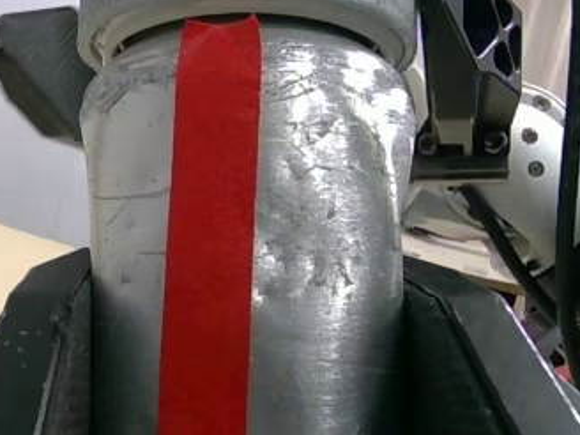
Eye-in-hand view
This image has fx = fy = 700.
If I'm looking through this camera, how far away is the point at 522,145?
26.8cm
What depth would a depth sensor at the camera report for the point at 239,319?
7.2cm
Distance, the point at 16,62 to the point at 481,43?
10.3cm
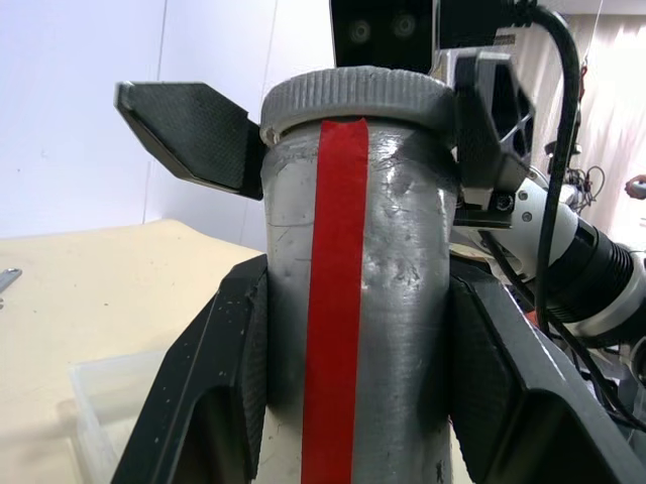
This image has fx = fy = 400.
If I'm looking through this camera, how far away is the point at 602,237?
24.5cm
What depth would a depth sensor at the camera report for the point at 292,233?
8.0cm
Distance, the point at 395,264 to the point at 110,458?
24.1cm
